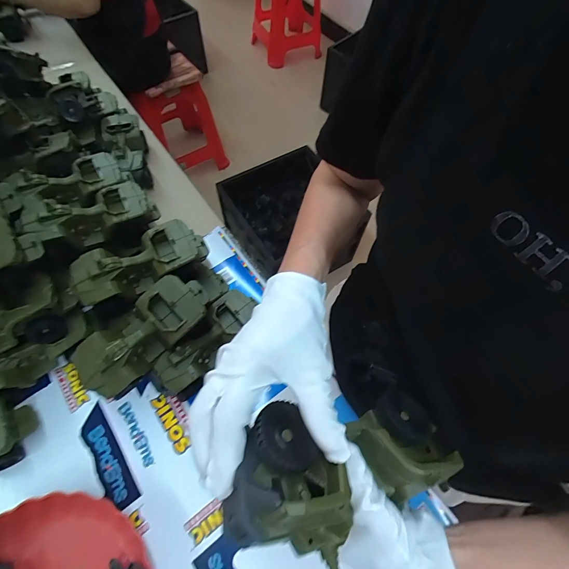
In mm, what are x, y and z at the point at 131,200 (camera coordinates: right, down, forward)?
(-239, -131, 488)

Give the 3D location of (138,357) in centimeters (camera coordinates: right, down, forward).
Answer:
(-19.9, 10.0, 42.9)

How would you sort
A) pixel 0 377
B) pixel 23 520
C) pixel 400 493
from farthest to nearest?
1. pixel 0 377
2. pixel 23 520
3. pixel 400 493

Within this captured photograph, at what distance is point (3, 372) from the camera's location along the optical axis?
439 millimetres

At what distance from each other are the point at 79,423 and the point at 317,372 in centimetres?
43.4

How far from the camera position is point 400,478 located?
0.231 meters

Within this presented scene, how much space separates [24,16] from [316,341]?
127.6cm

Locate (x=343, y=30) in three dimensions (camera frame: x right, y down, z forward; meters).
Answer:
(0.391, -1.673, 2.064)

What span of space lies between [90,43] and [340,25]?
170.5 centimetres

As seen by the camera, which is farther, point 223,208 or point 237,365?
point 223,208

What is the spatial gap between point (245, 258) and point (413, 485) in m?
0.452

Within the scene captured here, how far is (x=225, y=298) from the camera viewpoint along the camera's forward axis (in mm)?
492

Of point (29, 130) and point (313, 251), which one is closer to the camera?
point (313, 251)

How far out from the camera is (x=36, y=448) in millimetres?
448

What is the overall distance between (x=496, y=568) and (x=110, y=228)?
56.4 centimetres

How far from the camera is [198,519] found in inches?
16.46

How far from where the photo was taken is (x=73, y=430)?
1.513 ft

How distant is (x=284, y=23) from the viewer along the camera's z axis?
1.882m

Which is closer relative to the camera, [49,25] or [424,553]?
[424,553]

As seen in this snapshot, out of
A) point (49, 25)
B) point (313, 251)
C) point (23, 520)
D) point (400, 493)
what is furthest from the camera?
point (49, 25)

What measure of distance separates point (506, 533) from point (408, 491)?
85 millimetres

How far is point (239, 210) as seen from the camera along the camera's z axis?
1.224 metres

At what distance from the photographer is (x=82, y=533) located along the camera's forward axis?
0.396m
